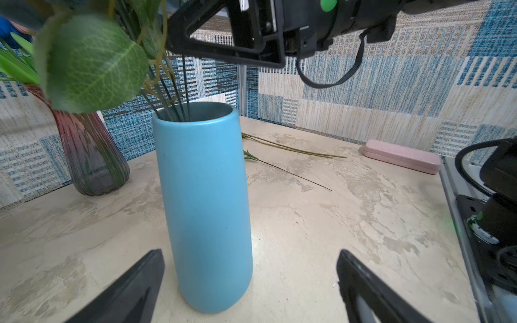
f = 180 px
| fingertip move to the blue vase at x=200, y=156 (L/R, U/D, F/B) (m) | 0.035 to the left; 0.026 up; 0.061 forward |
